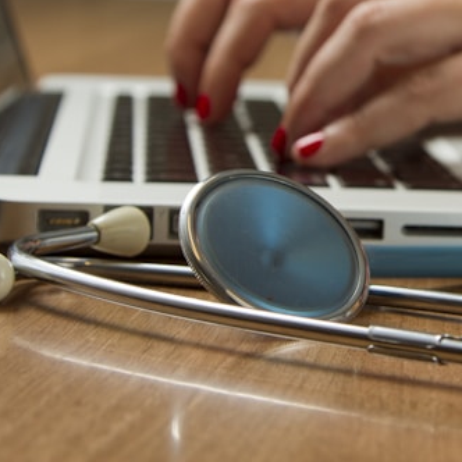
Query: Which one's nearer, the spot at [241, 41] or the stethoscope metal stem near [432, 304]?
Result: stethoscope metal stem near [432, 304]
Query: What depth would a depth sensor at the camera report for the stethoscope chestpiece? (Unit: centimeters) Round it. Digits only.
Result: 45
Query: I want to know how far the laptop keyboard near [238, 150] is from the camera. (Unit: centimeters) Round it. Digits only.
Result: 62
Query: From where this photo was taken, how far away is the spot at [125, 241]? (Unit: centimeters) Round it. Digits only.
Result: 49
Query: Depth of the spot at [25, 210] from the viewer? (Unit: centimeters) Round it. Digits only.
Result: 50
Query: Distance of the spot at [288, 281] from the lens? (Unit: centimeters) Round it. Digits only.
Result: 45
